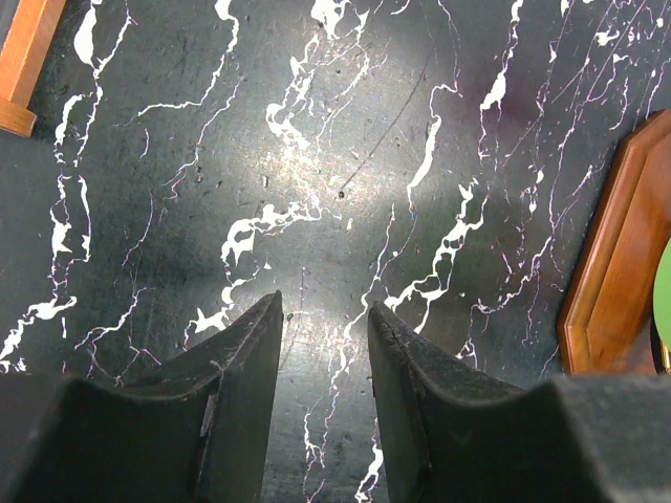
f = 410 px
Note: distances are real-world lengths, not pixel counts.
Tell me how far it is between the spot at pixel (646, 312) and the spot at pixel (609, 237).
The actual distance between the spot at pixel (646, 312) and the spot at pixel (609, 237) is close to 0.075 m.

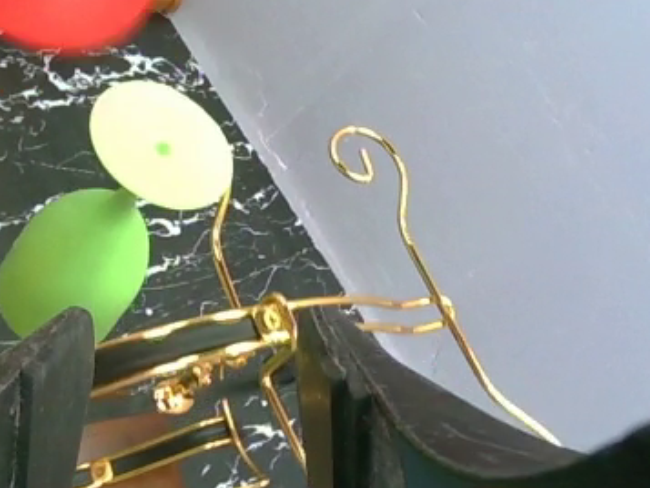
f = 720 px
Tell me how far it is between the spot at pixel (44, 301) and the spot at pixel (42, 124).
The actual distance between the spot at pixel (44, 301) and the spot at pixel (42, 124) is close to 0.302 m.

